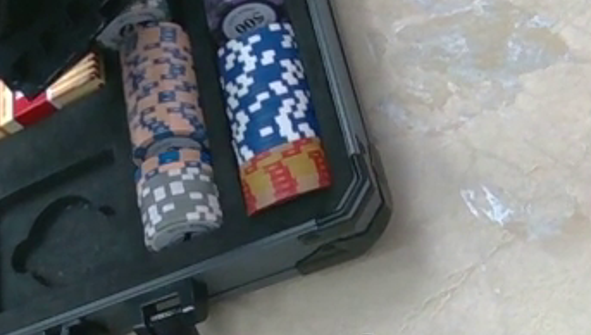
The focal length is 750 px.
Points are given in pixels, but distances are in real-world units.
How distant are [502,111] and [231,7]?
0.445ft

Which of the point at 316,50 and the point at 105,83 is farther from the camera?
the point at 105,83

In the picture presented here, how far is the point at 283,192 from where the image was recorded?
1.050 feet

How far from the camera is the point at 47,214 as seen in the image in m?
0.404

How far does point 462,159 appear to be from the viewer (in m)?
0.368

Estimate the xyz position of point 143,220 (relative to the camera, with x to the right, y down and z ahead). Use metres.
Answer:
(-0.071, 0.024, 0.343)

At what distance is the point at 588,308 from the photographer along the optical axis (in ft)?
1.051

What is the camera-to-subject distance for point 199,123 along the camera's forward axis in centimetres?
36.2

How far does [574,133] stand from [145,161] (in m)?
0.190

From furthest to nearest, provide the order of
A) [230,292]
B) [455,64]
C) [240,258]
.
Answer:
[455,64]
[230,292]
[240,258]

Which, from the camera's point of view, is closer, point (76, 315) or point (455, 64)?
point (76, 315)

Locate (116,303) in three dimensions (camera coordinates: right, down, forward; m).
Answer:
(-0.085, 0.063, 0.342)

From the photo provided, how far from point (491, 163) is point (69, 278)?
0.218m

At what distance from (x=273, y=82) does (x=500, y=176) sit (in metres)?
0.111

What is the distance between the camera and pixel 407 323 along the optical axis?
0.343 meters

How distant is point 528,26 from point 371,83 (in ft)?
0.249

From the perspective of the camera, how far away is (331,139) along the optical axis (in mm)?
339

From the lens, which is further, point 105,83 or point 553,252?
point 105,83

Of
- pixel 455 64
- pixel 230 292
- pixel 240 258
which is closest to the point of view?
pixel 240 258

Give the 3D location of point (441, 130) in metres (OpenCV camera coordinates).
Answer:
(0.068, -0.016, 0.379)

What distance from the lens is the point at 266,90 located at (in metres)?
0.345

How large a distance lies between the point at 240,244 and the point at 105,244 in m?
0.088

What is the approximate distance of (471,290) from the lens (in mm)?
340
